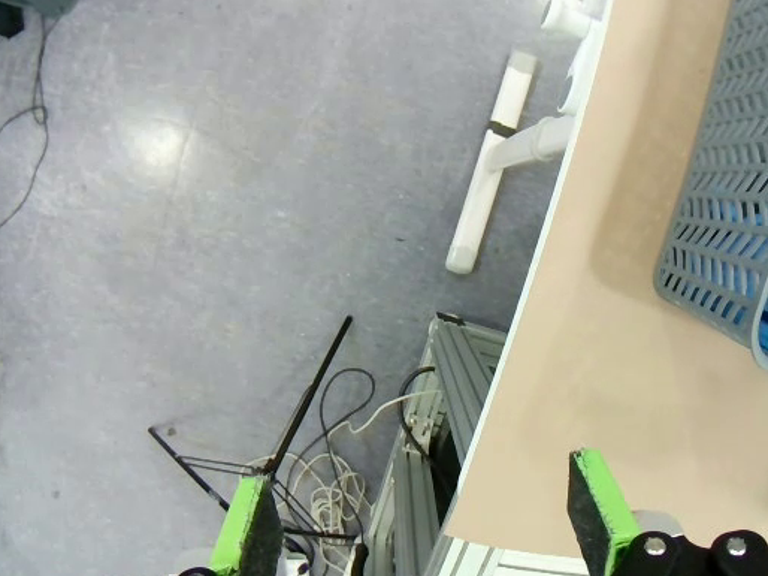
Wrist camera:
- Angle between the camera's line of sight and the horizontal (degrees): 80
